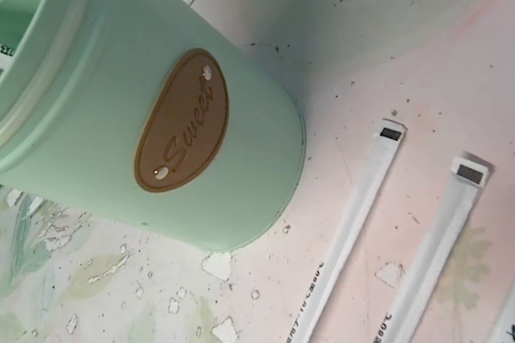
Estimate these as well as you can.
[request] If a robot planned a grasp for the mint-green storage cup near (97,27) assuming it was the size of the brown oval label near (187,121), would it underestimate or overestimate the object's width?
[reply] Underestimate.
[request] Which sits closer to the frame's right border: the mint-green storage cup near (97,27) or the brown oval label near (187,121)?
[reply] The brown oval label.
[request] Cropping slivers off the image's lower edge, which object is lost sooner, the brown oval label near (187,121) or the mint-green storage cup near (97,27)?
[reply] The brown oval label.
[request] To check whether a tray fits between them, you run a ruler from the brown oval label near (187,121) toward the mint-green storage cup near (97,27). Which way in the picture does it point, right or left?
[reply] Left.
